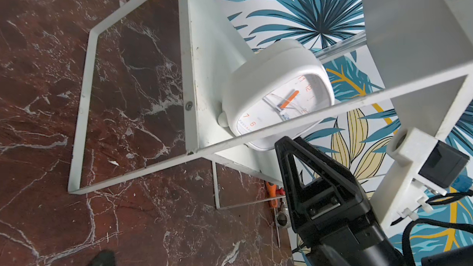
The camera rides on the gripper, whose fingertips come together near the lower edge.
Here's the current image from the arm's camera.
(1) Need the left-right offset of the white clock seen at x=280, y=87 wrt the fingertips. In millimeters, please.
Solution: Right 54 millimeters
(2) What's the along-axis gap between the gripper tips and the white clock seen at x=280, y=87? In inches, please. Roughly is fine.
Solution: 5 inches
